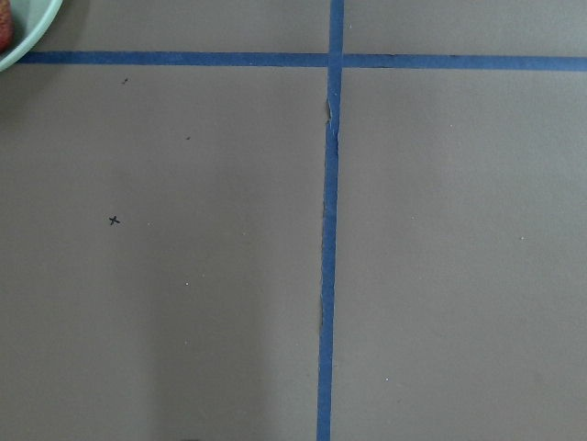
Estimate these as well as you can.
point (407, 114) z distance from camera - 13 in
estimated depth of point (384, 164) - 13 in
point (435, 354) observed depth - 13 in
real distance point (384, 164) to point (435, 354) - 6 in
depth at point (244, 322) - 13 in
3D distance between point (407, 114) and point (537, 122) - 4 in
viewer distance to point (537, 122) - 12 in
